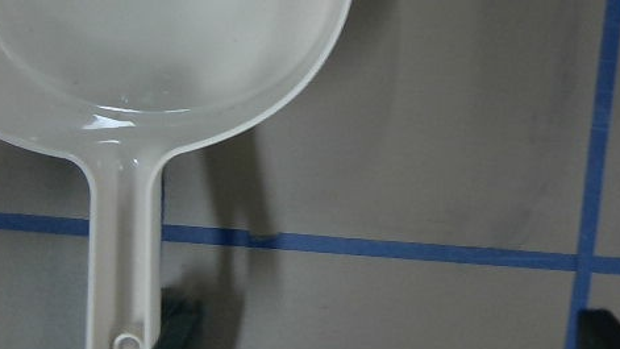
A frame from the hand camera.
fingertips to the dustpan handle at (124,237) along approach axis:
111mm
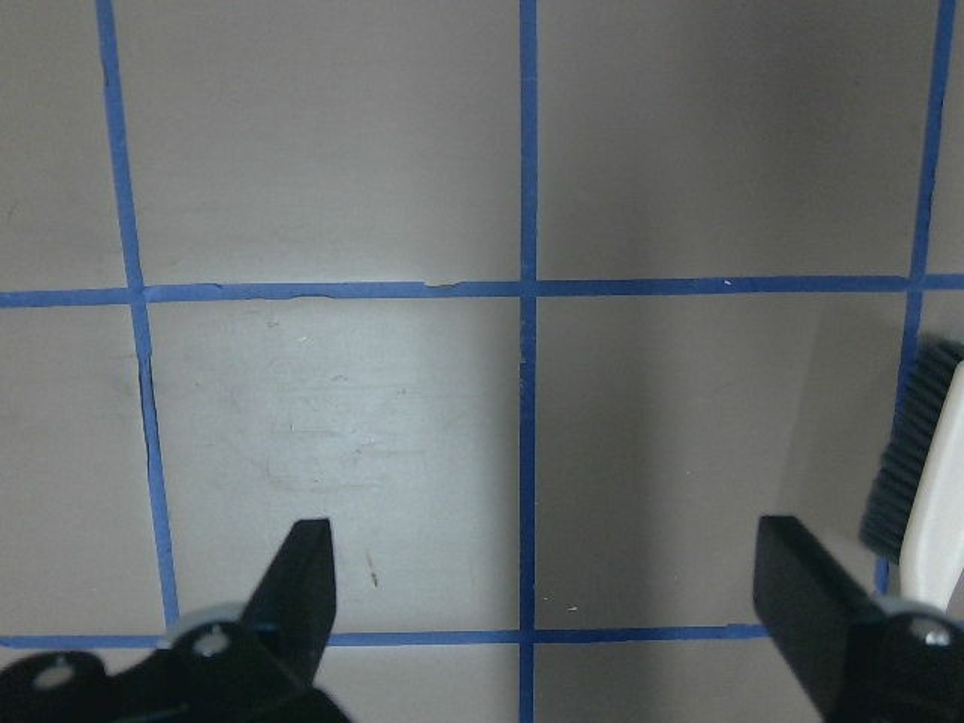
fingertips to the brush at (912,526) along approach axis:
246mm
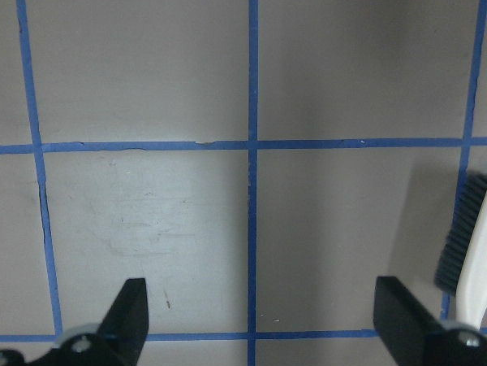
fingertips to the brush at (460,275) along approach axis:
245mm
